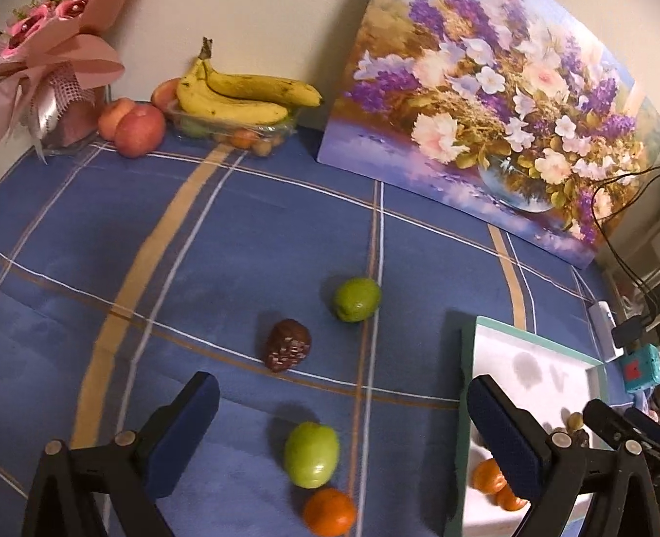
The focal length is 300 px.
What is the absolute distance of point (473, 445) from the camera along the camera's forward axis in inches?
8.81

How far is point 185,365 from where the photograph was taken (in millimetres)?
212

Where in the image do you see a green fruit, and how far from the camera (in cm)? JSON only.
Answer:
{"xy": [311, 453], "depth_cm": 17.1}

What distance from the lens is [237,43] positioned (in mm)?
344

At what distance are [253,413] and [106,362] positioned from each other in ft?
0.440

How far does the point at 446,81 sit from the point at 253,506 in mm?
490

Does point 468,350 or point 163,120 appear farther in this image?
point 163,120

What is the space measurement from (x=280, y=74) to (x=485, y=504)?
60.4 centimetres

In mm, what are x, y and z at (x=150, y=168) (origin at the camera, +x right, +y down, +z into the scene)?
(-237, -134, 326)

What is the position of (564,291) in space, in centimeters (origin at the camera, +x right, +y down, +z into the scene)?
(41.6, 3.4, 40.9)

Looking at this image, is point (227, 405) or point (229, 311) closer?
point (227, 405)

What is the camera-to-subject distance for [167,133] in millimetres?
378

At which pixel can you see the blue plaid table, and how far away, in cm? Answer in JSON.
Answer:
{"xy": [188, 261], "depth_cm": 26.6}

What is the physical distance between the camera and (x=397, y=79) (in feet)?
1.058

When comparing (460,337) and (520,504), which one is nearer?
(520,504)

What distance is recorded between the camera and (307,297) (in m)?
0.278

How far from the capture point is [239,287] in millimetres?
266

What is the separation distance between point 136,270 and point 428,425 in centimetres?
30.9

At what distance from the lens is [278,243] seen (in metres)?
0.305
